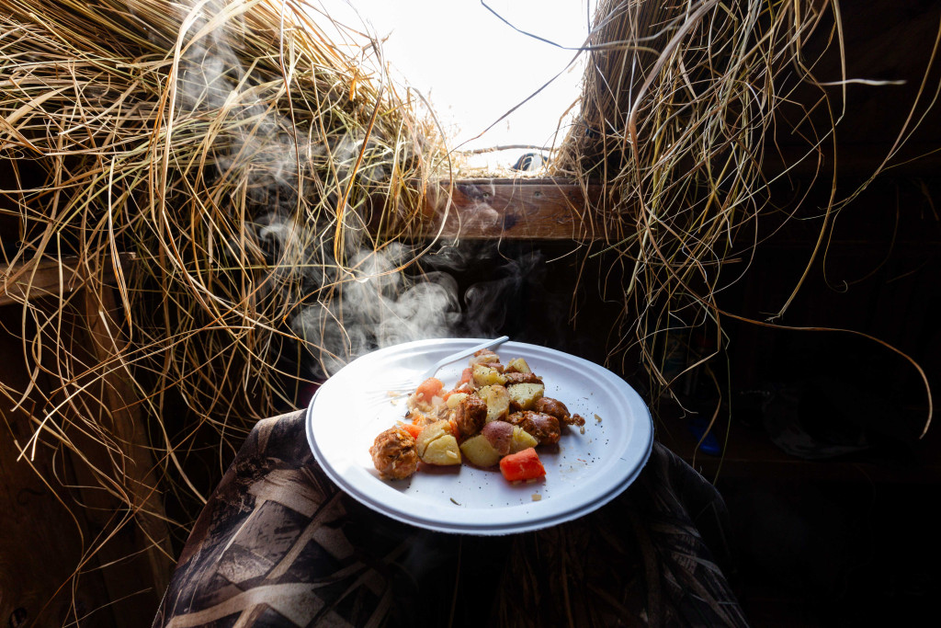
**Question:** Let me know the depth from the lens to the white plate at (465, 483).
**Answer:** 12.6 inches

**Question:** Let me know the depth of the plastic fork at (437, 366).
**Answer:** 17.1 inches

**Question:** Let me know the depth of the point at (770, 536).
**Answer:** 24.1 inches

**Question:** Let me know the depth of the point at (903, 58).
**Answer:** 13.8 inches

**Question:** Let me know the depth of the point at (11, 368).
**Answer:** 15.5 inches

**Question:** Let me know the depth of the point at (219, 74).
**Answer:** 17.4 inches

